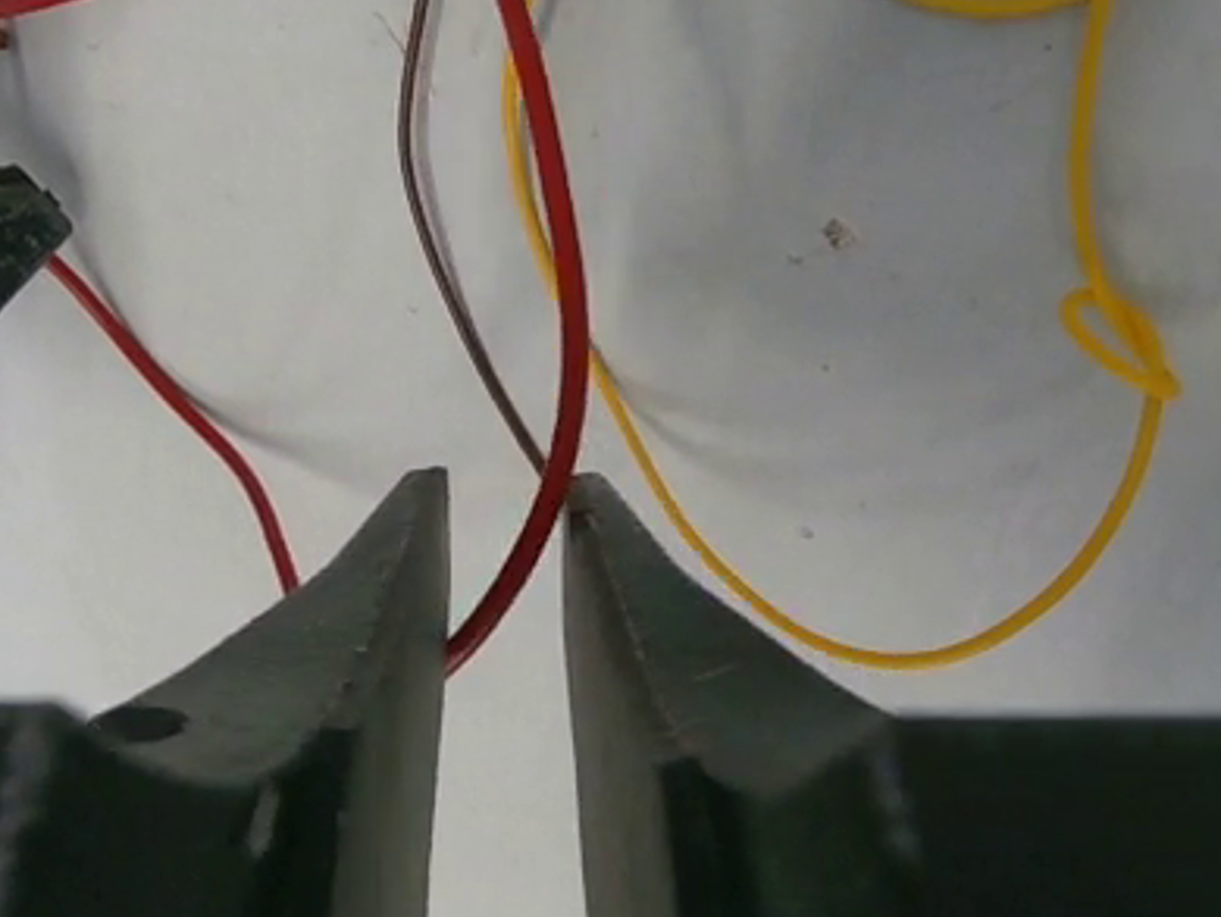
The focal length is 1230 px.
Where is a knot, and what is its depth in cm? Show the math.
Pixel: (1138, 358)
Endpoints: (1066, 301), (1173, 373)
Apparent size = √((1173 − 1066)² + (373 − 301)²) = 129 px
Real size ≈ 1.4 cm
Distance = focal length × real size / apparent size = 1230 × 1.4 / 129 = 13.3 cm
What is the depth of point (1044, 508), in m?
0.158
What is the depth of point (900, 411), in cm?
16.4
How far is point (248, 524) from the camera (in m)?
0.251
